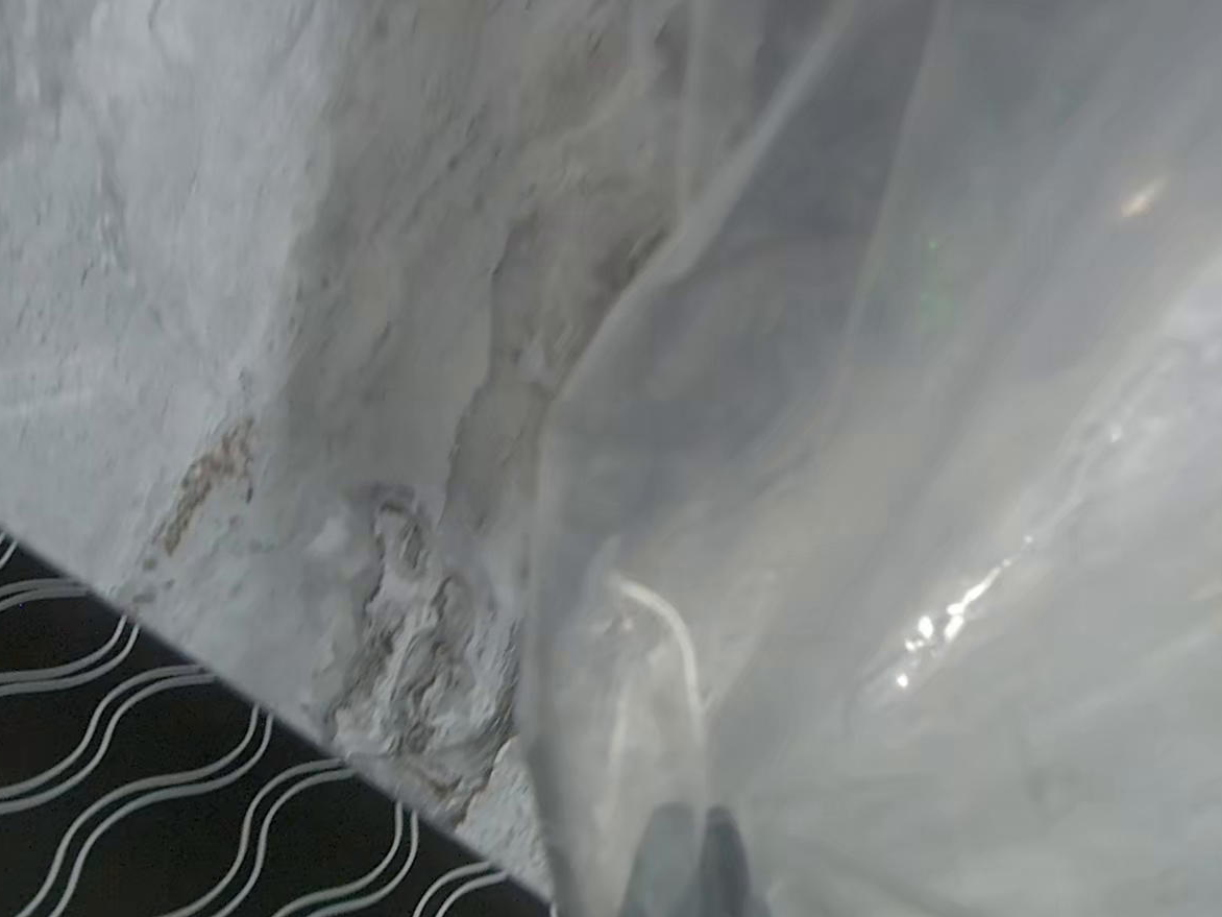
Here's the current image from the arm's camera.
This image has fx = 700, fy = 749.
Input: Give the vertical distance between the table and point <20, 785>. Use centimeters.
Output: 3.0 cm.
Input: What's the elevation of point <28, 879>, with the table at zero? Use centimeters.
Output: 4.9 cm.
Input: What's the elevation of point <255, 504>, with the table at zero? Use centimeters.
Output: 0.0 cm.
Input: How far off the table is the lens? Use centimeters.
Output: 15.5 cm.
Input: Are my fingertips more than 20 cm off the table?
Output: Nope.
